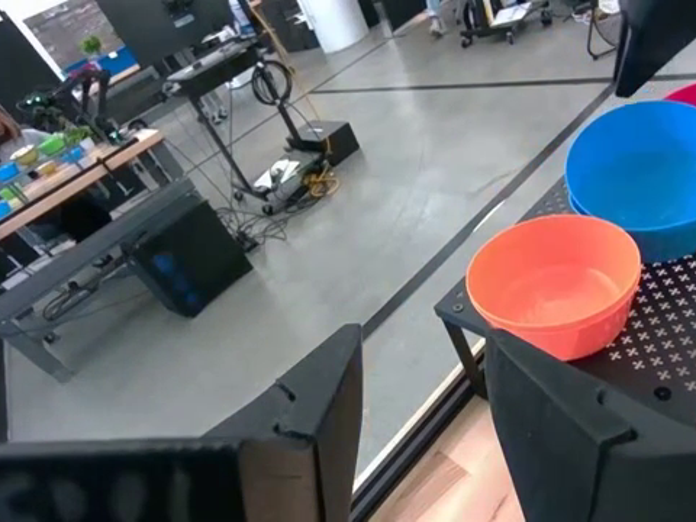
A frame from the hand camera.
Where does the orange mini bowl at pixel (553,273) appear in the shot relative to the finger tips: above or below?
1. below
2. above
2. above
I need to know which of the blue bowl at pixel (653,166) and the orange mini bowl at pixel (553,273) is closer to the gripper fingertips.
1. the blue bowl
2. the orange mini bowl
2. the orange mini bowl
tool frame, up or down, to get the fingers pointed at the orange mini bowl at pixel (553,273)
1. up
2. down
2. down
